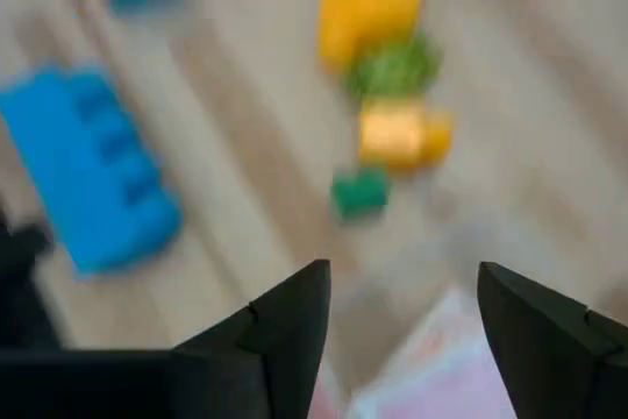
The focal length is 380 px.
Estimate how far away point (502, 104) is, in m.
0.27
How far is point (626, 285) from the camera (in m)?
0.24
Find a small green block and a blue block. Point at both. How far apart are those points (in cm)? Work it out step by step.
Small green block: at (358, 187), depth ≈ 22.0 cm
Blue block: at (109, 205), depth ≈ 21.4 cm
Offset across the image ≈ 14.3 cm
Depth offset = 22.0 - 21.4 = 0.6 cm
Straight-line distance = √(offset across the image² + depth offset²) = √(14.3² + 0.6²) = 14.3 cm
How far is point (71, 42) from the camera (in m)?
0.27
